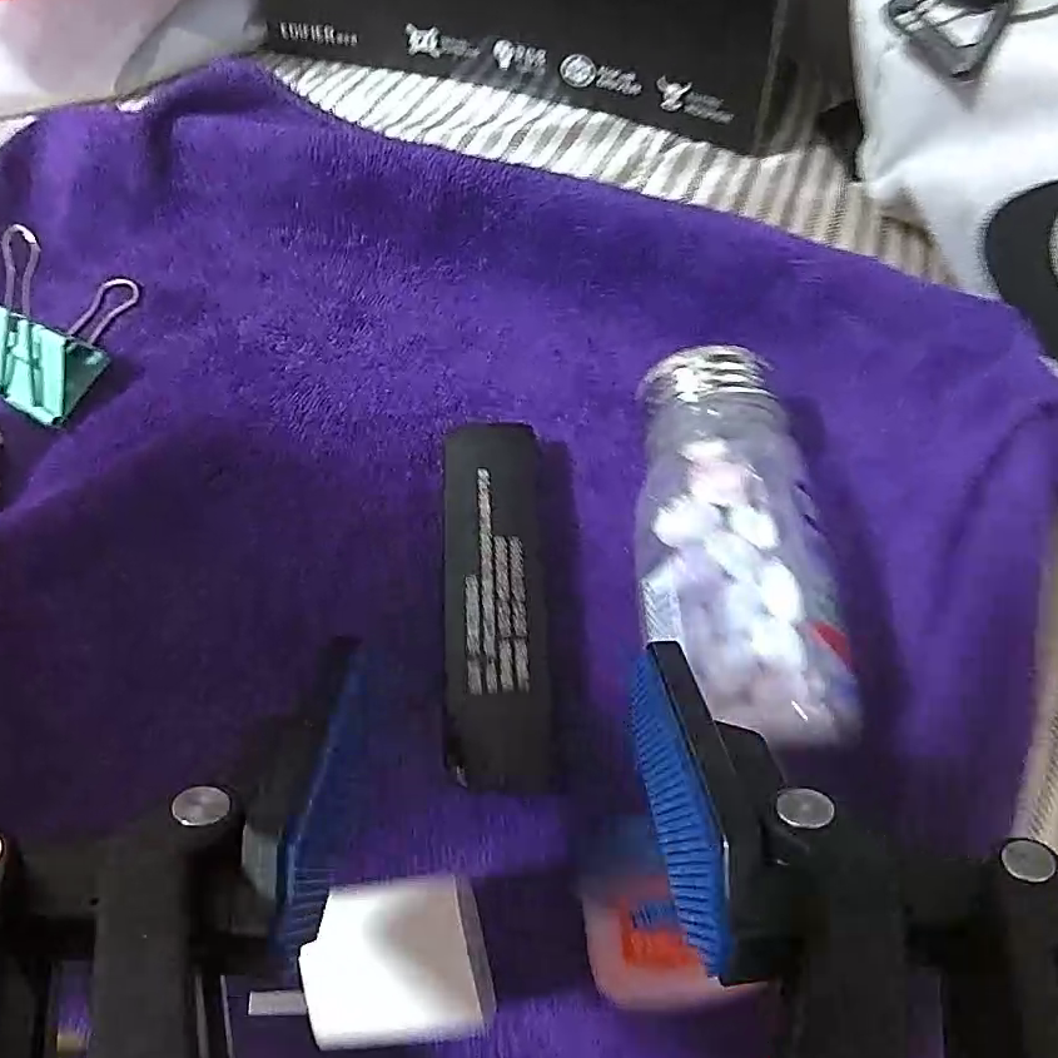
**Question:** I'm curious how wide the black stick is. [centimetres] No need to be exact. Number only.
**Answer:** 2

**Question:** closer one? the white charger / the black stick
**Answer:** white charger

